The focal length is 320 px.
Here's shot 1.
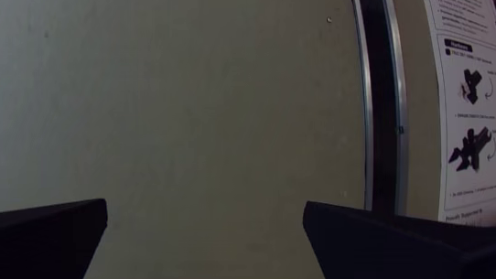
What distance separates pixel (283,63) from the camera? The range from the camera to pixel (283,63) is 23.7 in.
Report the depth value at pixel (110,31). Relative to the camera, pixel (110,31) sits at a depth of 21.4 in.
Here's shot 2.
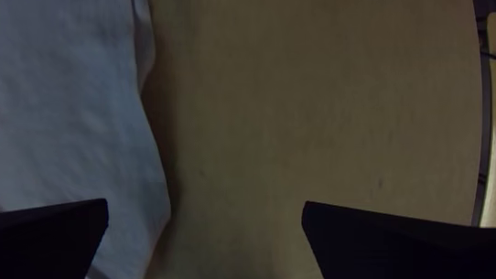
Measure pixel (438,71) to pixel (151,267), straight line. The distance of pixel (438,71) from pixel (151,267) is about 11.4 in.
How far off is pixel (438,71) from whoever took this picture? From the lens, pixel (438,71) is about 9.4 in away.
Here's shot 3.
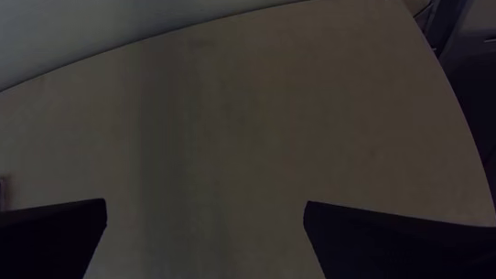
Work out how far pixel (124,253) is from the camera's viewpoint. Looking through the camera, pixel (124,253) is about 12.6 in away.
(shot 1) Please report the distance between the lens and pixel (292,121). Measured from the camera, pixel (292,121) is 23.6 in away.
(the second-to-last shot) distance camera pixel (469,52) From the lens, pixel (469,52) is about 9.7 in away.
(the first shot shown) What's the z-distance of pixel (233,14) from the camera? The camera sees pixel (233,14) at a depth of 23.2 in.
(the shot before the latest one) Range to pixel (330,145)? The distance between the lens and pixel (330,145) is 9.0 in.
